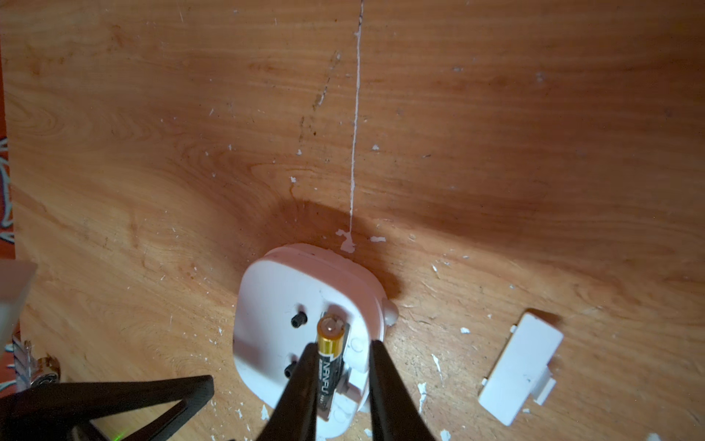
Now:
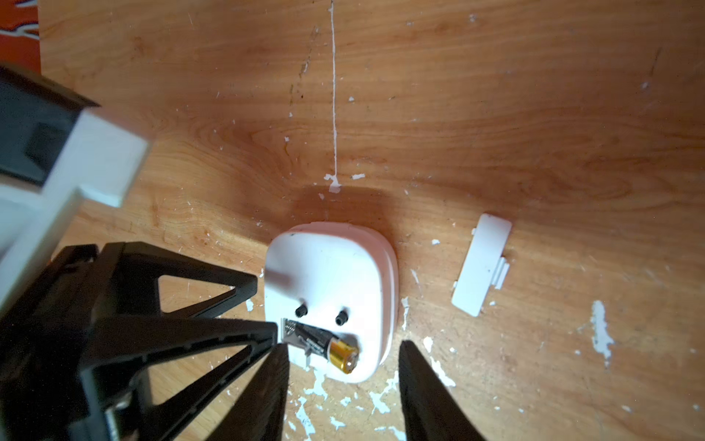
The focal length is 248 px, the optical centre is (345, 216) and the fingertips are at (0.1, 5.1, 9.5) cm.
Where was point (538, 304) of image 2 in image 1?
[582, 423]
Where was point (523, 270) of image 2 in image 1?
[568, 383]
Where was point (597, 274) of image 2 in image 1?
[658, 405]
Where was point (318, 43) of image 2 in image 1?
[339, 73]
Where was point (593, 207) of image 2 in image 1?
[664, 331]
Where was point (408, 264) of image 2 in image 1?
[429, 348]
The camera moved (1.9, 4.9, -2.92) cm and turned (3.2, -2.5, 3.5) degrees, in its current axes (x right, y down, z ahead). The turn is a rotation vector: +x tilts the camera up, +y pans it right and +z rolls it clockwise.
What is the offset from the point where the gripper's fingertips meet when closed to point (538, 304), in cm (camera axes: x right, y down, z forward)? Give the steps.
Same point in image 1: (582, 423)
Lens distortion: small
With the camera's turn undone = (582, 423) rotated by (-3.2, 2.5, -3.5) degrees = (631, 441)
Parallax in y = 441 - 304 = 137 px
Pixels from centre = 441 - 216 = 225 px
Depth = (focal length × move down - pixels from centre × move ahead) / parallax = (248 × 4.9 - 225 × (-2.92)) / 137 = (1215.2 - (-657)) / 137 = 1872.2 / 137 = 13.7 cm
Right of the camera ≈ 10.7 cm
Down from the camera ≈ 4.6 cm
Offset = (right, down, depth) - fingertips = (10.7, 4.6, 13.7) - (0.1, 5.1, 9.5) = (10.6, -0.5, 4.2) cm
If I closed now, would that point be between the fingertips? no
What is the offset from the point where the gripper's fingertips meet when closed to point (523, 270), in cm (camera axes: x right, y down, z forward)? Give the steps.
Same point in image 1: (568, 383)
Lens distortion: small
With the camera's turn undone = (568, 383) rotated by (-3.2, 2.5, -3.5) degrees = (609, 396)
Parallax in y = 396 - 270 = 126 px
Pixels from centre = 396 - 216 = 180 px
Depth = (focal length × move down - pixels from centre × move ahead) / parallax = (248 × 4.9 - 180 × (-2.92)) / 126 = (1215.2 - (-525.6)) / 126 = 1740.8 / 126 = 13.8 cm
Right of the camera = (x - centre x) × depth / focal length = (523 - 345) × 13.8 / 248 = 9.9 cm
Down from the camera = (y - centre y) × depth / focal length = (270 - 216) × 13.8 / 248 = 3.0 cm
Offset = (right, down, depth) - fingertips = (9.9, 3.0, 13.8) - (0.1, 5.1, 9.5) = (9.8, -2.1, 4.3) cm
If I closed now, would that point be between the fingertips? no
